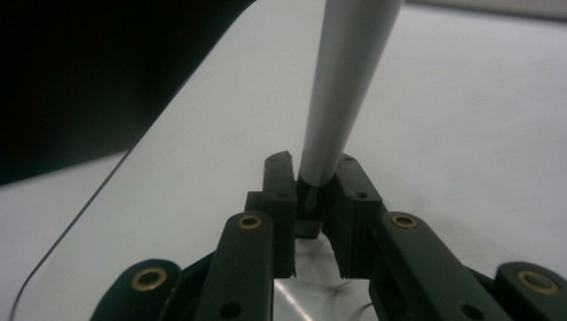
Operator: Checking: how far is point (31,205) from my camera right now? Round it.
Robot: about 0.31 m
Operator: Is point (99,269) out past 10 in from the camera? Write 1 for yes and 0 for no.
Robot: 0
